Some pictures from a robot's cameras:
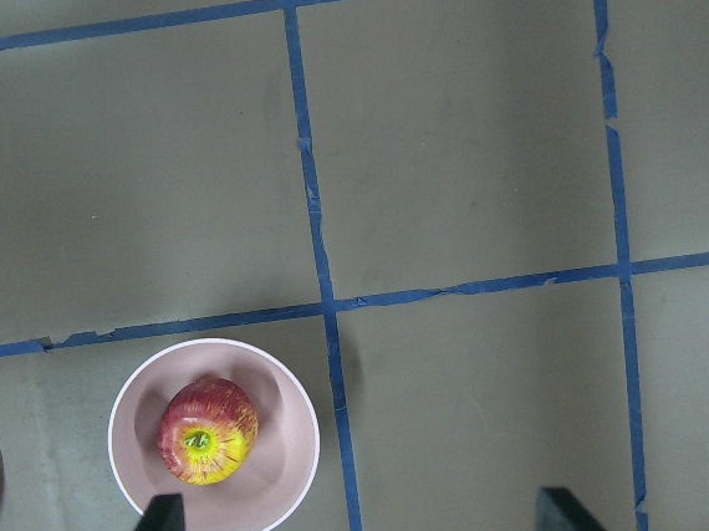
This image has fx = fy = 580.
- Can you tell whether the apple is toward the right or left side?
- Left.
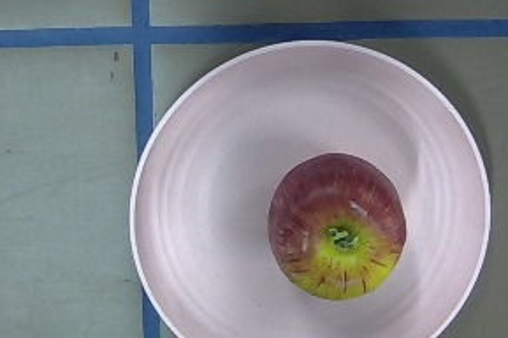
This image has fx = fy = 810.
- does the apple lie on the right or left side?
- Right.
